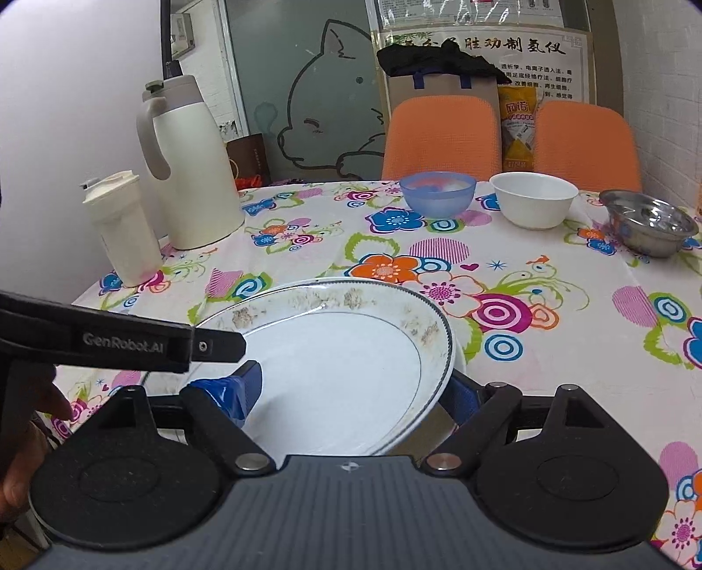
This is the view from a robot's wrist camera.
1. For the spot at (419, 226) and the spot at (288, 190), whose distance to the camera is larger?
spot at (288, 190)
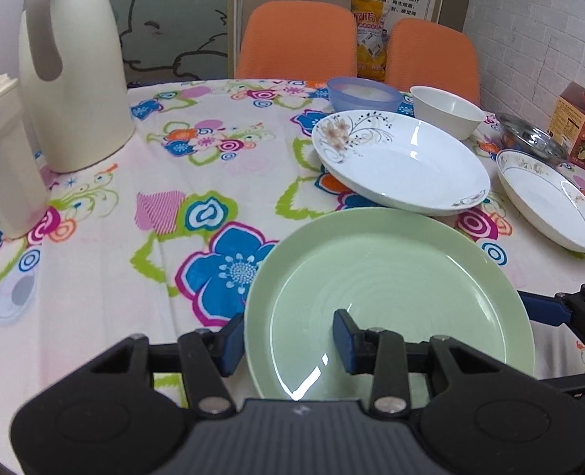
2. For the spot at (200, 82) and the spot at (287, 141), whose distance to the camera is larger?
spot at (200, 82)
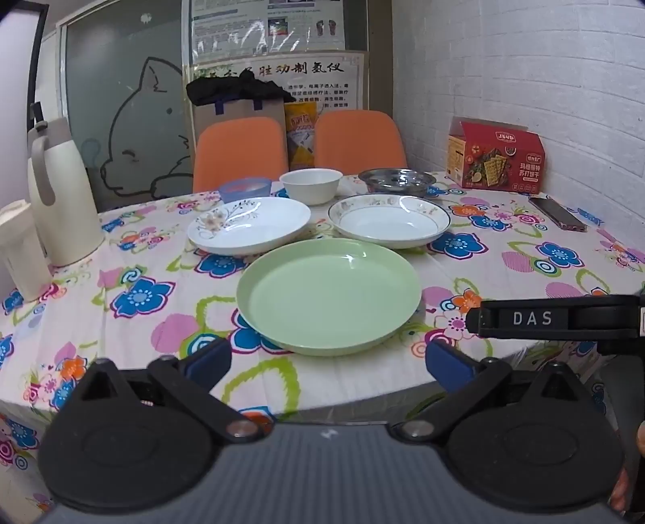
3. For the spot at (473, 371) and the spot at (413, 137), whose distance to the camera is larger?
spot at (413, 137)
